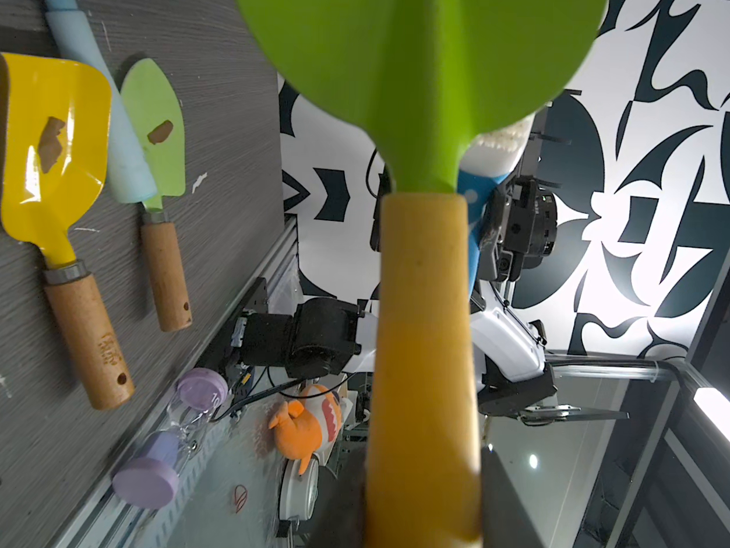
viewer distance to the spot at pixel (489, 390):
20 in.
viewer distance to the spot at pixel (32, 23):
9 in.
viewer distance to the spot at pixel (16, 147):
8 in.
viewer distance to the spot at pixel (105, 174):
10 in.
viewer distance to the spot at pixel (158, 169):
13 in.
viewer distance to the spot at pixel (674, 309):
32 in.
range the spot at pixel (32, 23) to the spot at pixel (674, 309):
42 in.
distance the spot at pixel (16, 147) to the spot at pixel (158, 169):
5 in.
